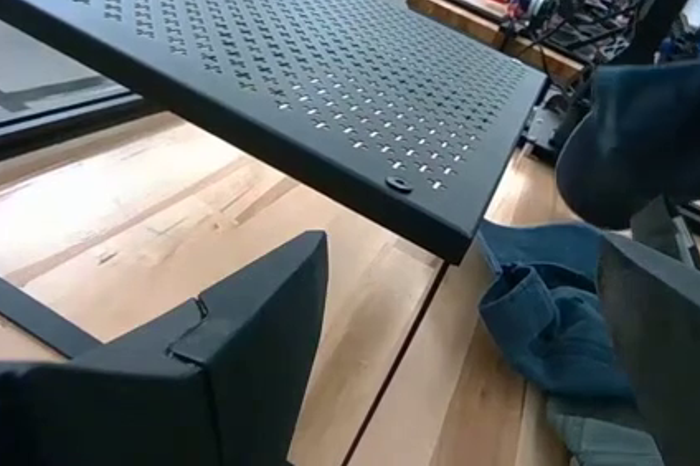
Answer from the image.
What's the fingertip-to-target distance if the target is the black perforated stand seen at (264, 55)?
15.6 centimeters in a straight line.
